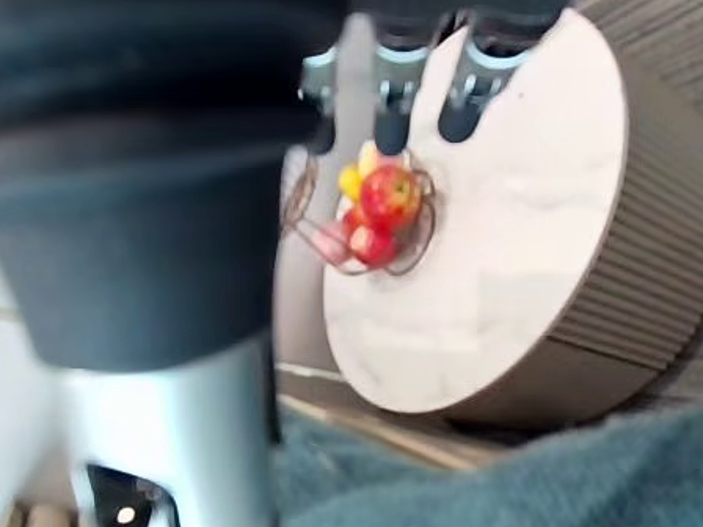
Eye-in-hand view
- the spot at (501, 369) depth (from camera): 51.0 centimetres.
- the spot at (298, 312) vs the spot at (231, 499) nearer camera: The spot at (231, 499).
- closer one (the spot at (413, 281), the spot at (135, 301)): The spot at (135, 301).
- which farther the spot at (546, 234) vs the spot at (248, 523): The spot at (546, 234).
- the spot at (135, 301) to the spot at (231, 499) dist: 3.1 centimetres.
